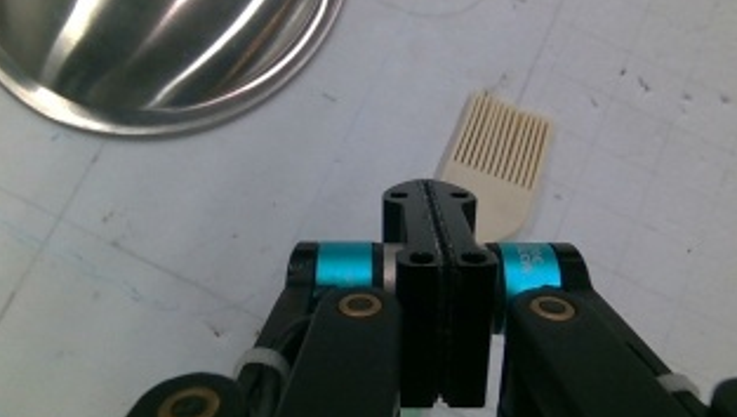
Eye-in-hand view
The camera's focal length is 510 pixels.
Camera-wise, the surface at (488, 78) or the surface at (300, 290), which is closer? The surface at (300, 290) is closer to the camera.
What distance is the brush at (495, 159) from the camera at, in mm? I'd say 177 mm.
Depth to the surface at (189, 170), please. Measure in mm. The surface at (189, 170) sits about 179 mm away.
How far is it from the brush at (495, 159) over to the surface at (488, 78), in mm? My estimate is 31 mm.
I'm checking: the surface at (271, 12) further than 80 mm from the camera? yes
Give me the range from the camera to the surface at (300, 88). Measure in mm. Close to 184 mm.
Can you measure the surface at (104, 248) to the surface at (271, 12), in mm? ~100 mm
